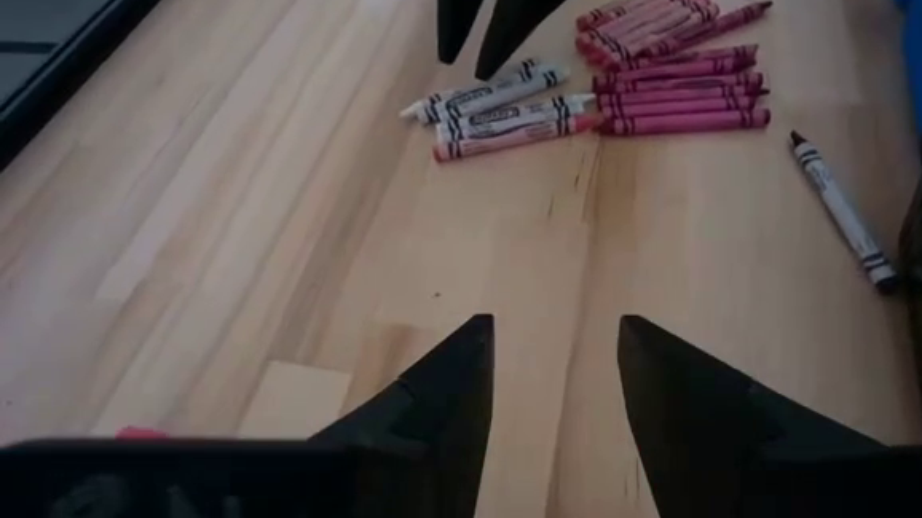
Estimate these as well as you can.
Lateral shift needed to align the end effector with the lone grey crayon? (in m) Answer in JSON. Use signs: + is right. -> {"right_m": 0.136}
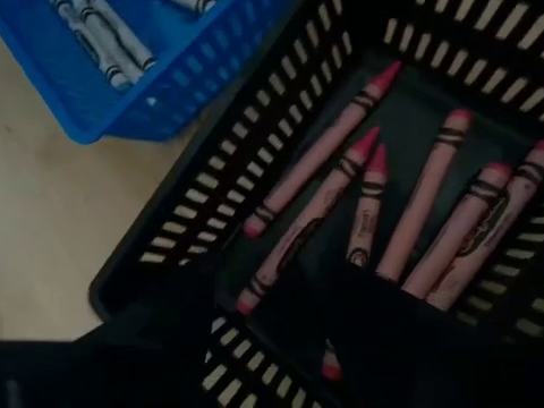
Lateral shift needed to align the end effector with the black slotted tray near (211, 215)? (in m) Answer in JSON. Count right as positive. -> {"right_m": -0.020}
